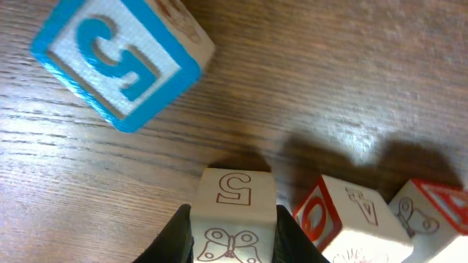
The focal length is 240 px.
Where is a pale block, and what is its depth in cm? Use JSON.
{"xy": [232, 212], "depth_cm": 8.2}
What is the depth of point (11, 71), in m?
0.090
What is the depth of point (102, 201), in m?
0.122
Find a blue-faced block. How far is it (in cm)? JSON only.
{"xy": [126, 50], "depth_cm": 5.4}
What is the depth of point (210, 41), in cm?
8.0
